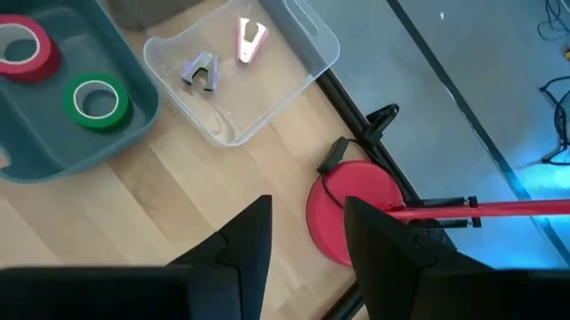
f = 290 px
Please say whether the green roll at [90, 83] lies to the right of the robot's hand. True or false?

False

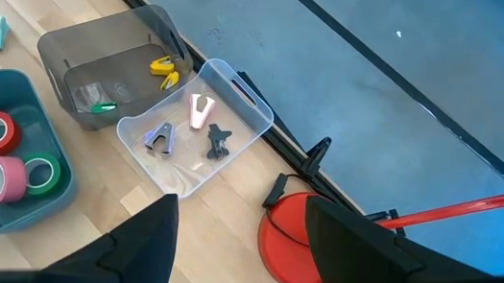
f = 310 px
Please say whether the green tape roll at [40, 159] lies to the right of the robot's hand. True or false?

False

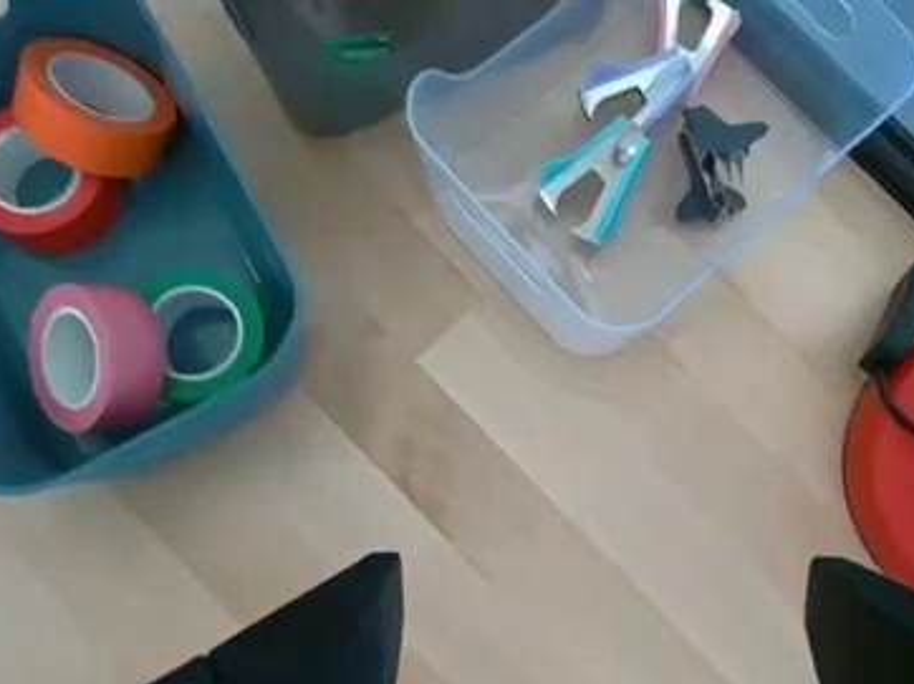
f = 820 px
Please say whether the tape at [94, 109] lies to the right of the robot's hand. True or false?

False

